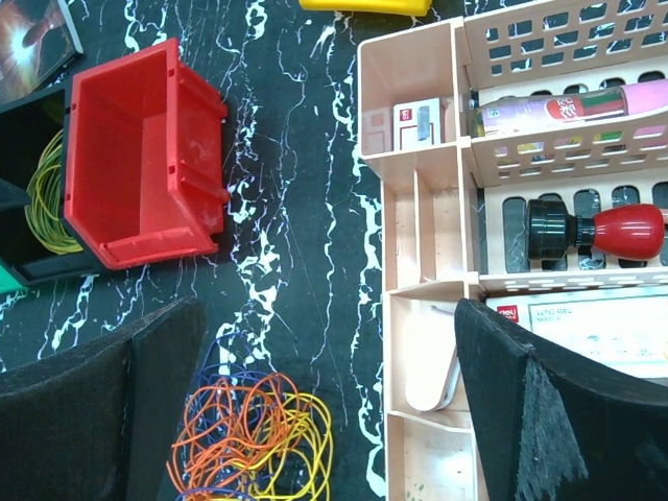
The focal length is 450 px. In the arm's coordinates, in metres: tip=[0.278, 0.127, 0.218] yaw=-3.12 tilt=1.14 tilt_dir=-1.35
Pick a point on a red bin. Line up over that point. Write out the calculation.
Red bin: at (147, 197)
Spot straight below the gripper: (426, 332)
Offset right in the image ≈ -0.292 m
Offset up in the image ≈ 0.146 m
Image right, in the arm's axes = (cos(yaw), sin(yaw)) = (cos(-3.12), sin(-3.12)) = (-1.000, -0.022)
Image up, in the arm's axes = (-sin(yaw), cos(yaw)) = (0.022, -1.000)
Move = offset right × image right + offset up × image up = -0.292 × (-1.000, -0.022) + 0.146 × (0.022, -1.000) = (0.295, -0.140) m
Target = tip + move = (0.278, 0.127) + (0.295, -0.140) = (0.573, -0.013) m
Distance to move = √(0.295² + (-0.140)²) = 0.327 m
Already lined up (within 0.02 m)? 0.327 ≥ 0.02, so no
